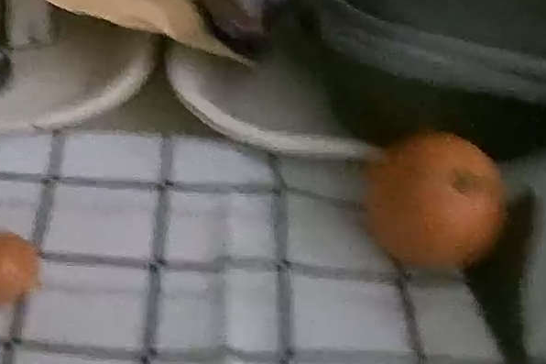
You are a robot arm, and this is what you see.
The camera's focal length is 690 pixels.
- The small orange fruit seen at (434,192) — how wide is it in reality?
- 5cm
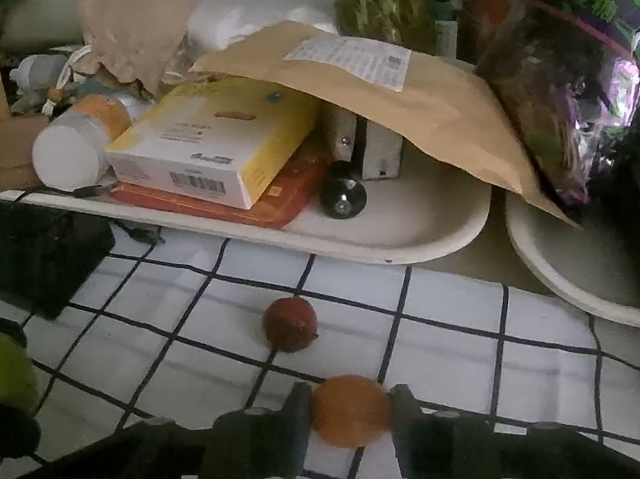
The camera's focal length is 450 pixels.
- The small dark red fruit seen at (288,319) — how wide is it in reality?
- 2cm
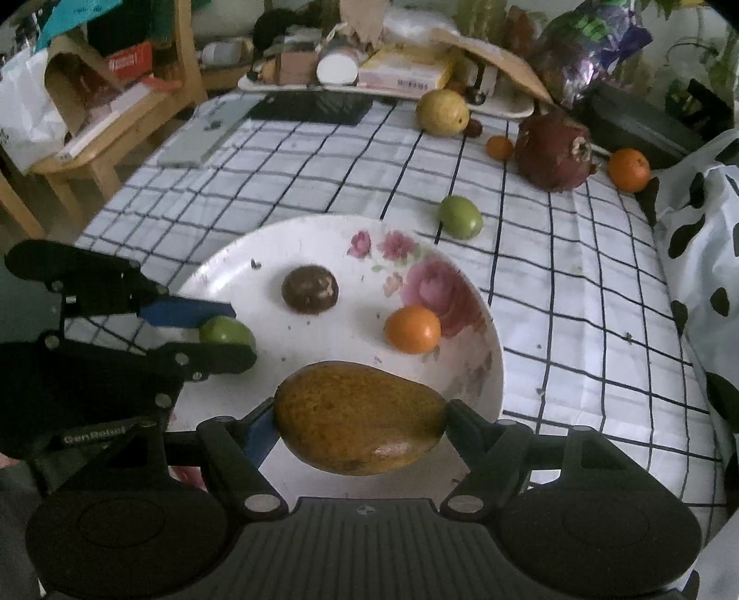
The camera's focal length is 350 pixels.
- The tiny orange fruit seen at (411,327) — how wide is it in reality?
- 3cm
